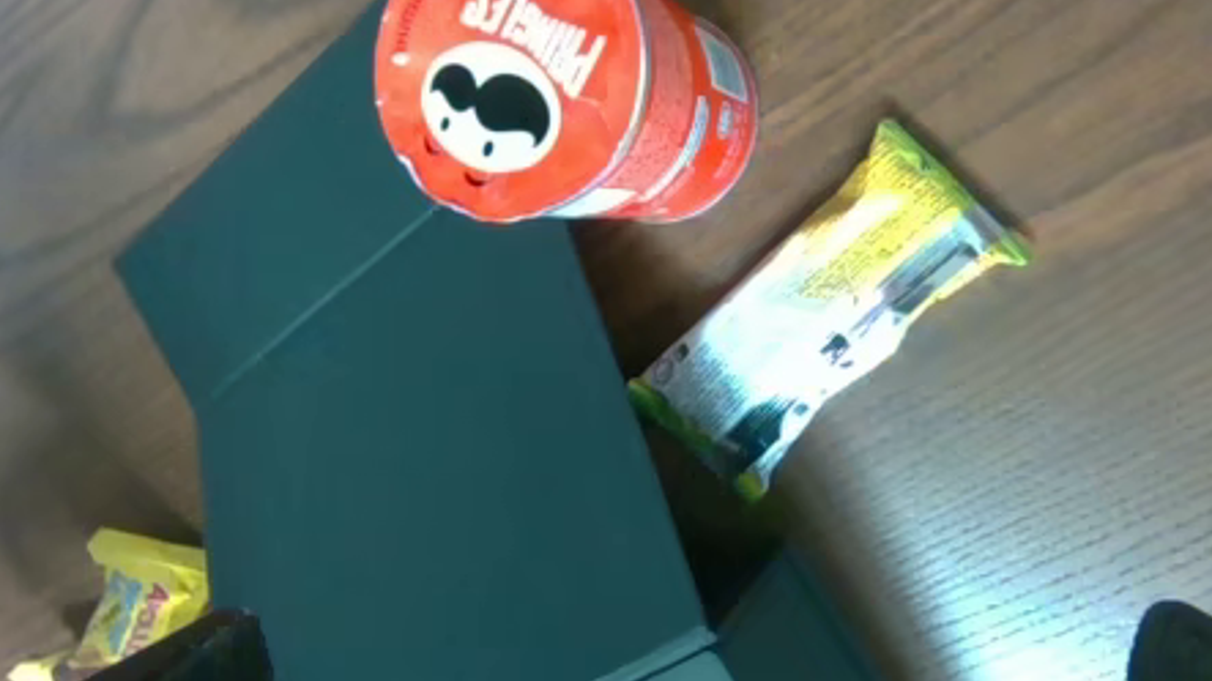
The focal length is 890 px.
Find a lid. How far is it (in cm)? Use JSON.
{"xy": [510, 67], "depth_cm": 20.5}
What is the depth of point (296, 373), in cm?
34.3
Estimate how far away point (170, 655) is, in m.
0.081
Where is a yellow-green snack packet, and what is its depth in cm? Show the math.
Position in the image: (898, 242)
Edges: (700, 453), (961, 184)
Size in pixels = sqrt((961 - 700)^2 + (453 - 184)^2) = 375 px
Physical size: about 11.5 cm
Distance = focal length * physical size / size in pixels = 890 * 11.5 / 375 = 27.3 cm
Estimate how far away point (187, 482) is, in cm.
38.6
